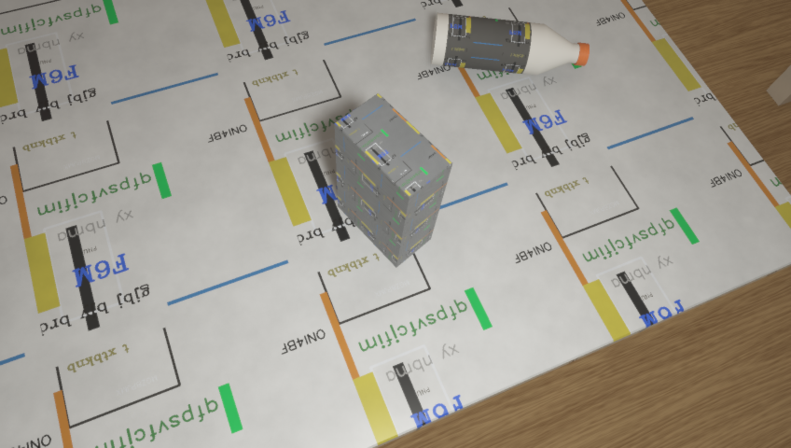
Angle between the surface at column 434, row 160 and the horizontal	0°
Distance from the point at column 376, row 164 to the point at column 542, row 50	14.0 in
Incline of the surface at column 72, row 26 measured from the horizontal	0°
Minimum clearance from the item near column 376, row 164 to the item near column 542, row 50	7.4 in
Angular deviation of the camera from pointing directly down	26°
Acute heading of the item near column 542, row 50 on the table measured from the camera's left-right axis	4°
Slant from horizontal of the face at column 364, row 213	90°
